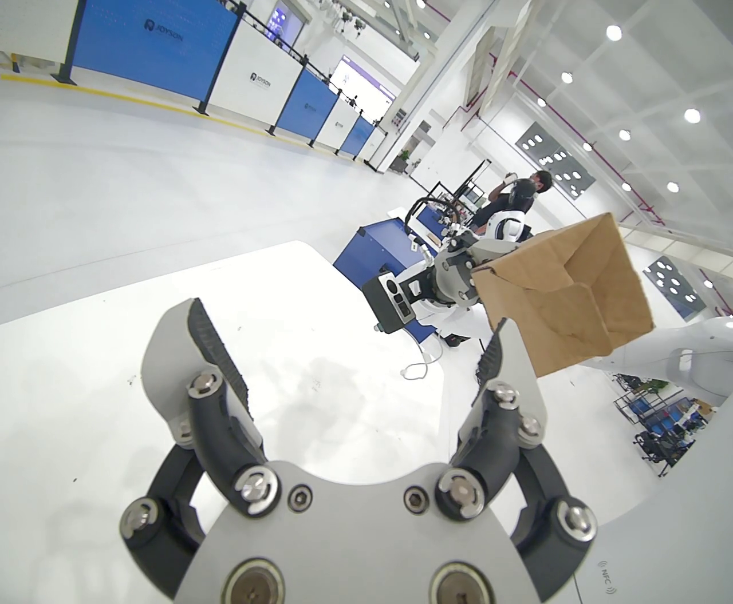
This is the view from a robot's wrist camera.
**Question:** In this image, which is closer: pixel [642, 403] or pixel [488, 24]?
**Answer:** pixel [488, 24]

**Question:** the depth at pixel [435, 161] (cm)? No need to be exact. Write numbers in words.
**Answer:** six hundred forty-four centimetres

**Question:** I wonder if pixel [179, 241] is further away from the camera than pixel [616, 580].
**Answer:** yes

